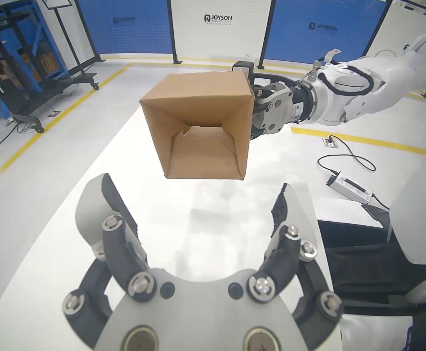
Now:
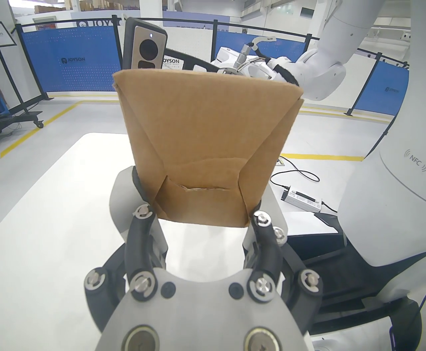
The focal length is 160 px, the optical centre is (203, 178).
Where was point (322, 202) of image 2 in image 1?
[372, 195]
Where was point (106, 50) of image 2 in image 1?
[157, 7]
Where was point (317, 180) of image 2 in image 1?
[373, 169]
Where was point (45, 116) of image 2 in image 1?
[100, 78]
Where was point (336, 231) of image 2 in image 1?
[381, 226]
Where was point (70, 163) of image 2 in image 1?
[136, 127]
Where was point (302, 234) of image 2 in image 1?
[342, 222]
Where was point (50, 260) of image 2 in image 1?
[128, 205]
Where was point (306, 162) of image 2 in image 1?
[364, 146]
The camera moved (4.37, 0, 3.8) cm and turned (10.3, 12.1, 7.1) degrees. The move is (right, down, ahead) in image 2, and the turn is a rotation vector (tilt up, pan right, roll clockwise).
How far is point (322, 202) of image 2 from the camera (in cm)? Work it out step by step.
Same point in image 1: (372, 195)
Lens distortion: too large to triangulate
Estimated depth ≈ 122.6 cm
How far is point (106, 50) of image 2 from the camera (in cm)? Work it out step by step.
Same point in image 1: (157, 7)
Lens distortion: too large to triangulate
Estimated depth ≈ 229.6 cm
